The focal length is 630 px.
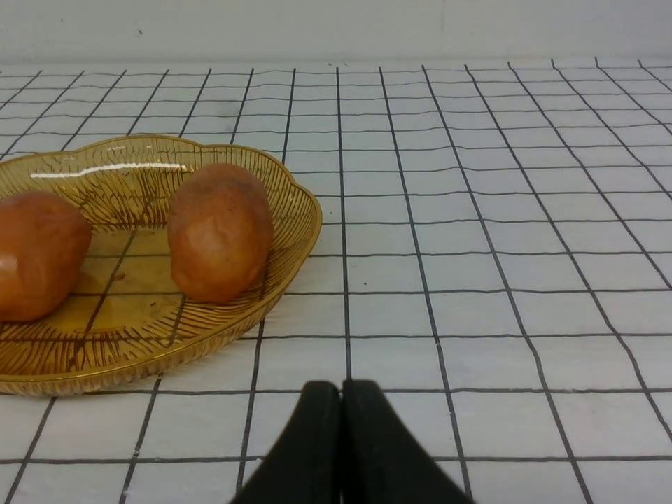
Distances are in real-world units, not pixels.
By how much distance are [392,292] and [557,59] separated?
50.9 cm

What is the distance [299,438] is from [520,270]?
330mm

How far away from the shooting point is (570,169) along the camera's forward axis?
0.522m

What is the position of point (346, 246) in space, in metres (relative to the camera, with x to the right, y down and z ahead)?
(0.007, -0.003, 0.422)

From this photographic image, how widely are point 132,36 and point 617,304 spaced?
609 millimetres

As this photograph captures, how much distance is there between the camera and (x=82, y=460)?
27.9 centimetres

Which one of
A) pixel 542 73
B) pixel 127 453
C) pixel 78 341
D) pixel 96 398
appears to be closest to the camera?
pixel 127 453

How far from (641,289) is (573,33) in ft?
1.528

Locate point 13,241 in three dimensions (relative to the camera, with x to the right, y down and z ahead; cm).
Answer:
(-16.6, -0.6, 32.4)

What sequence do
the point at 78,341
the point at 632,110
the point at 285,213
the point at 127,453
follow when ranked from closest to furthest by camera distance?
the point at 127,453 → the point at 78,341 → the point at 285,213 → the point at 632,110

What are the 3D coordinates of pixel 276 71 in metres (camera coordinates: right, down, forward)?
(-0.069, -0.207, 0.731)

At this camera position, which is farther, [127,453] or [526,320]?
[526,320]

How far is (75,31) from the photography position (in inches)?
28.84

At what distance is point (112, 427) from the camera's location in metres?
0.294

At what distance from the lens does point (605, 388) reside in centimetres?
31.5

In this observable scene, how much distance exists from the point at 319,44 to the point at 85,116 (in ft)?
0.928

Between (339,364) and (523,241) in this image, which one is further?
(523,241)

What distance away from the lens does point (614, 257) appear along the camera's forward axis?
16.23 inches

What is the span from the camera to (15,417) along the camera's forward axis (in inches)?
11.78

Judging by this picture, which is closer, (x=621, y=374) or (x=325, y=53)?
(x=621, y=374)

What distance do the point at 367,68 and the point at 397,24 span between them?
2.36 inches

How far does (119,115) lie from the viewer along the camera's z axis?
0.621 m

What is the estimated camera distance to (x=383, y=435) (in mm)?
92
